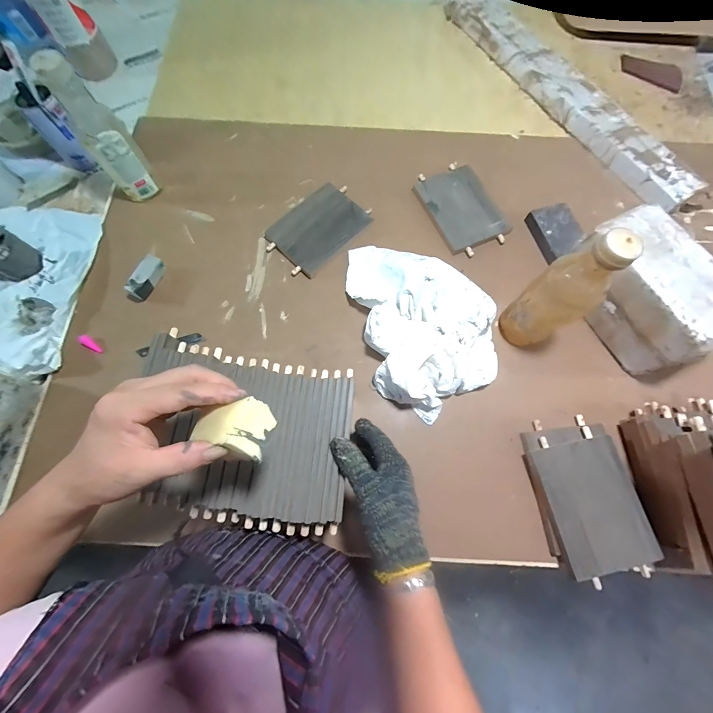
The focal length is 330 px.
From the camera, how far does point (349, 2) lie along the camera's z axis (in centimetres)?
78.8

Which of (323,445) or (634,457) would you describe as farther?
(634,457)

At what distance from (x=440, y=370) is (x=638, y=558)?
32.5cm

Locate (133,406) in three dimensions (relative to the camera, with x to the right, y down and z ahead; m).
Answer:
(-0.152, 0.034, 0.226)

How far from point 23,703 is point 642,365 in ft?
2.156

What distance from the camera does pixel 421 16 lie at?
774 mm

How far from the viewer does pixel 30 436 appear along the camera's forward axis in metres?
0.493

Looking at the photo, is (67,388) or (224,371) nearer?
(224,371)

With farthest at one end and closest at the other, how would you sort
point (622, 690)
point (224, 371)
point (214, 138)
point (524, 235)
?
1. point (622, 690)
2. point (214, 138)
3. point (524, 235)
4. point (224, 371)

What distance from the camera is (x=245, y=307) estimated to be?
53.0 centimetres

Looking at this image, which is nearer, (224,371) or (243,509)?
(243,509)

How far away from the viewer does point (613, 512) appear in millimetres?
419

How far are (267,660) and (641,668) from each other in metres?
1.598

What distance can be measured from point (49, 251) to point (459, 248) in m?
0.690

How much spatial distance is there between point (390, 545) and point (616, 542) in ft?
1.022

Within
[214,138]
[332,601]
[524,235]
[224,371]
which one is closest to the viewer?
[332,601]

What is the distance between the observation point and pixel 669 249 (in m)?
0.432

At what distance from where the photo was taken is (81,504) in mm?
232

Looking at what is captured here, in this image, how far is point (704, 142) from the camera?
658 millimetres

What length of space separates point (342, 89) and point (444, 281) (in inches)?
19.68

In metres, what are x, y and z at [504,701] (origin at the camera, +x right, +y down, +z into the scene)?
(0.478, 1.117, 1.076)

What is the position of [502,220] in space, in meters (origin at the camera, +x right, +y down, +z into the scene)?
(0.252, -0.234, 0.573)

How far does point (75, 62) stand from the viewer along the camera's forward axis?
2.082ft
